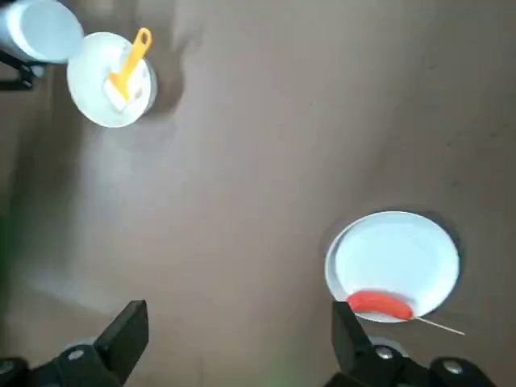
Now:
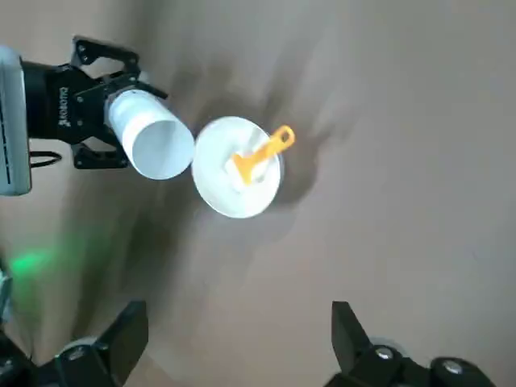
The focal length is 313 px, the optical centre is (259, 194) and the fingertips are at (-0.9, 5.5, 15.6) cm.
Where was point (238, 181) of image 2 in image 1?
[119, 99]
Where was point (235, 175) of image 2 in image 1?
[115, 95]
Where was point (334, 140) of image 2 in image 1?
[193, 45]
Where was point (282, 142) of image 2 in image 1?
[143, 44]
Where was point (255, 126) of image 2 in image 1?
[121, 39]
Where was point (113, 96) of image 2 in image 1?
out of view
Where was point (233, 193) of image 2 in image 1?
[116, 113]
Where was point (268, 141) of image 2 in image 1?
[132, 48]
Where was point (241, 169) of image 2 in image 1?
[118, 86]
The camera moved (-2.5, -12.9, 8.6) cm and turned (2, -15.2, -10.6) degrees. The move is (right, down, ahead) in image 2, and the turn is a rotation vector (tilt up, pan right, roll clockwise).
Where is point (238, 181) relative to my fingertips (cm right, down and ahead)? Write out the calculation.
Match in image 1: (119, 99)
Lens distortion: small
Corrected for the turn = (119, 99) rotated by (-2, 15.2, 10.6) degrees = (227, 102)
Disparity in y = 102 - 181 = -79 px
Pixels from centre = 102 - 194 = -92 px
Depth = (focal length × move down - pixels from centre × move ahead) / disparity = (313 × (-12.9) - (-92) × 8.6) / (-79) = (-4037.7 - (-791.2)) / (-79) = -3246.5 / (-79) = 41.1 cm
Right of the camera = (x - centre x) × depth / focal length = (238 - 259) × 41.1 / 313 = -2.8 cm
Down from the camera = (y - centre y) × depth / focal length = (181 - 194) × 41.1 / 313 = -1.7 cm
Offset = (right, down, depth) - fingertips = (-2.8, -1.7, 41.1) - (-0.9, 5.5, 15.6) = (-1.9, -7.2, 25.5) cm
Between the fingers? no
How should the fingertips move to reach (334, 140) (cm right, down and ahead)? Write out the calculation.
Match in image 1: (193, 45)
Lens distortion: small
Corrected for the turn = (193, 45) rotated by (-2, 15.2, 10.6) degrees = (304, 58)
Disparity in y = 58 - 140 = -82 px
Pixels from centre = 58 - 194 = -136 px
Depth = (focal length × move down - pixels from centre × move ahead) / disparity = (313 × (-12.9) - (-136) × 8.6) / (-82) = (-4037.7 - (-1169.6)) / (-82) = -2868.1 / (-82) = 35.0 cm
Right of the camera = (x - centre x) × depth / focal length = (334 - 259) × 35.0 / 313 = 8.4 cm
Down from the camera = (y - centre y) × depth / focal length = (140 - 194) × 35.0 / 313 = -6.0 cm
Offset = (right, down, depth) - fingertips = (8.4, -6.0, 35.0) - (-0.9, 5.5, 15.6) = (9.3, -11.5, 19.4) cm
Between the fingers? no
